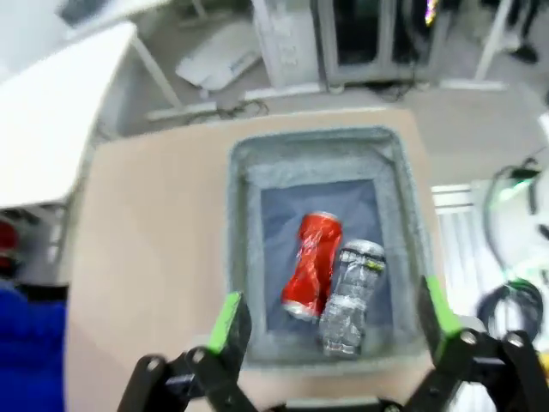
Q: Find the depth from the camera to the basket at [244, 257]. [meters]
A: 0.41 m
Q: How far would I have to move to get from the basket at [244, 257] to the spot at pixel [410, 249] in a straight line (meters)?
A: 0.21 m
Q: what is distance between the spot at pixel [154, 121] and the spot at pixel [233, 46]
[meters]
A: 0.69 m
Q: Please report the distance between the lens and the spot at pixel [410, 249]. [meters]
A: 0.35 m
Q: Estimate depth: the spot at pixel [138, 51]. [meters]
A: 1.21 m
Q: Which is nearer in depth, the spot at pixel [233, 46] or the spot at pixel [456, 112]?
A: The spot at pixel [456, 112]
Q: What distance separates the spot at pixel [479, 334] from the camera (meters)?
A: 0.09 m
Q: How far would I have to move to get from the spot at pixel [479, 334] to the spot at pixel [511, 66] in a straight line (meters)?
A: 2.33 m
